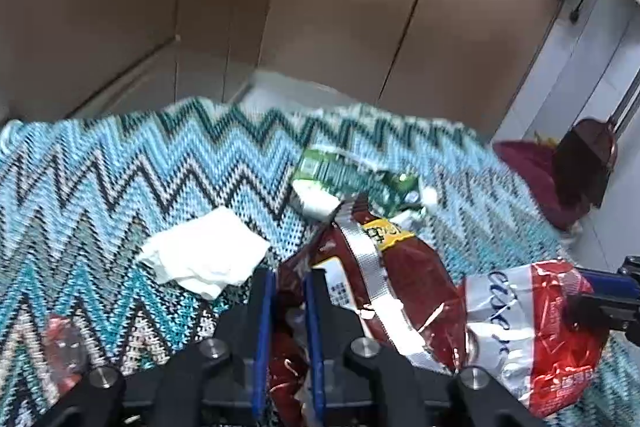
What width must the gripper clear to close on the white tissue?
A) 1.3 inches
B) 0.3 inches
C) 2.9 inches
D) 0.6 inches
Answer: C
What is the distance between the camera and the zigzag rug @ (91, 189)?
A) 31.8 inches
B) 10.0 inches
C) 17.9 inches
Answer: B
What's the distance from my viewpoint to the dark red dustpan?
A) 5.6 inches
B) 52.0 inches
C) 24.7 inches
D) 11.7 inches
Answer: C
